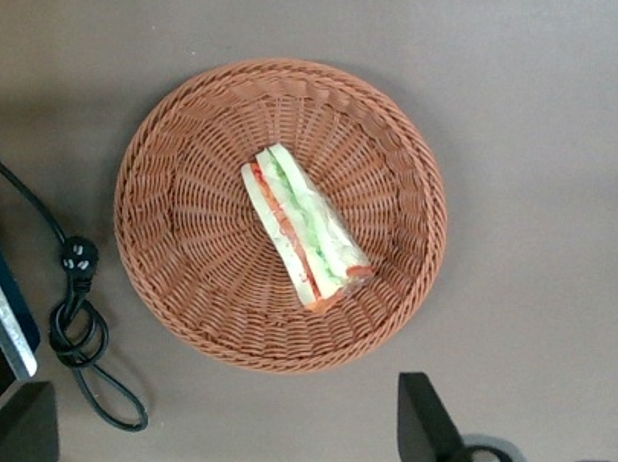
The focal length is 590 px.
Prompt: With 12 o'clock as straight ahead, which is closer to the direction of the basket at (186, 259) for a viewer in front of the camera looking back at it: 3 o'clock or 9 o'clock?
Response: 3 o'clock

Prompt: If only a small saucer is free to put one down on, which would fit on it less easily, the basket at (186, 259) or the sandwich?
Response: the basket

